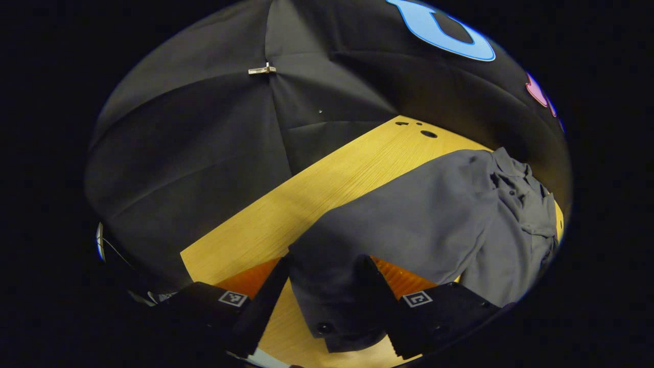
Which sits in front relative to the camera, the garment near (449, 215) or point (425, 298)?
point (425, 298)

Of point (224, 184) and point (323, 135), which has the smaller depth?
point (224, 184)

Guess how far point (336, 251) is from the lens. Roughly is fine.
approximately 0.15 m

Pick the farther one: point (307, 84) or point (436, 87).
point (307, 84)

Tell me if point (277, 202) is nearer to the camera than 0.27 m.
yes

